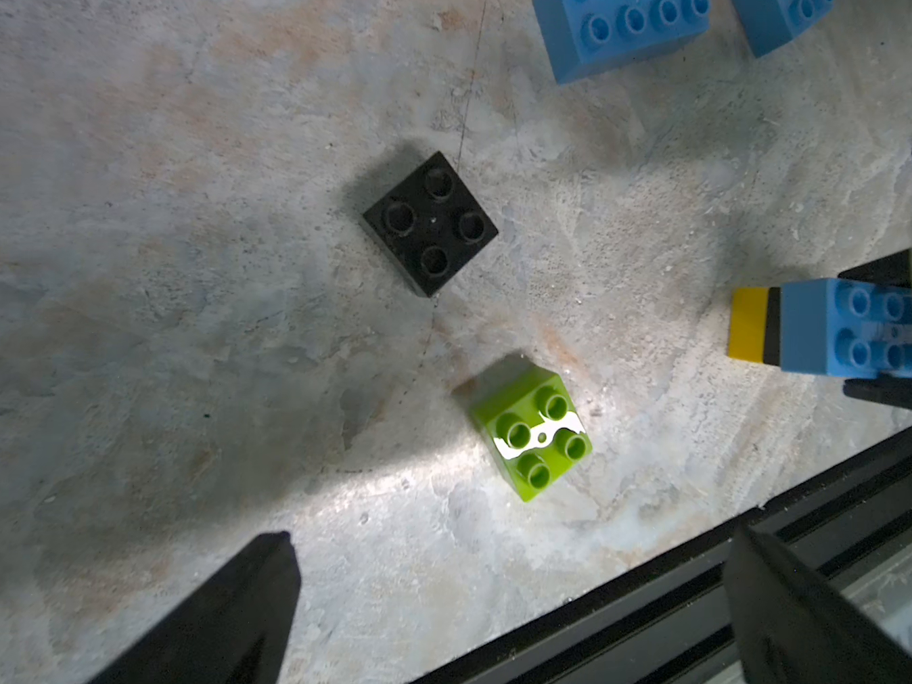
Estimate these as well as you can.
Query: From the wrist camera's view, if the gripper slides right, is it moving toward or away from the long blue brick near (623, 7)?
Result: Toward.
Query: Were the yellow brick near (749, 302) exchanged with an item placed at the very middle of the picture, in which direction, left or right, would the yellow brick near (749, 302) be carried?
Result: Left.
